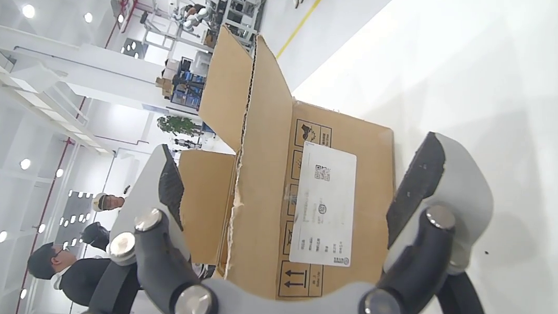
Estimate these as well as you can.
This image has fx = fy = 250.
Operator: How long is the white label at column 325, row 196 in actual size (centimeters)?
Robot: 12.3
